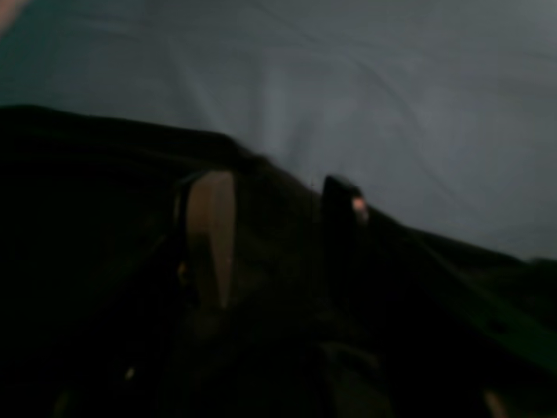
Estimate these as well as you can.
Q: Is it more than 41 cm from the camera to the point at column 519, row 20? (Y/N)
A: N
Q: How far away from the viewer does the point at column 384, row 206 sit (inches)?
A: Roughly 10.1 in
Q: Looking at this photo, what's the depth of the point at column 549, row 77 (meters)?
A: Roughly 0.267 m
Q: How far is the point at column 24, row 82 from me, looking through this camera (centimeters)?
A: Roughly 42.5 cm
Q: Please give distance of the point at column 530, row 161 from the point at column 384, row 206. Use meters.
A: Roughly 0.114 m
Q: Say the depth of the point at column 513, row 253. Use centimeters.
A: Roughly 22.4 cm
